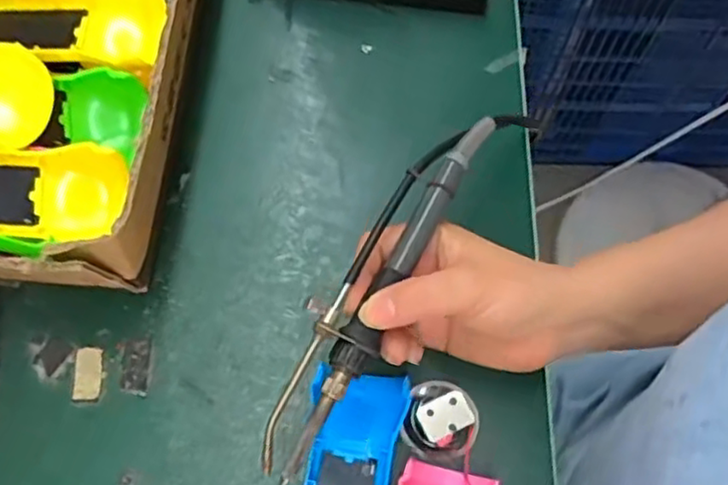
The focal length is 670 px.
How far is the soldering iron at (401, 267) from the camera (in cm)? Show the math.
Opposite edges: (499, 114), (262, 471)
Actual size across the line of sight ≈ 20.4 cm
Apparent size = √((499 - 262)² + (471 - 114)²) = 429 px
Depth = focal length × actual size / apparent size = 670 × 20.4 / 429 = 31.9 cm
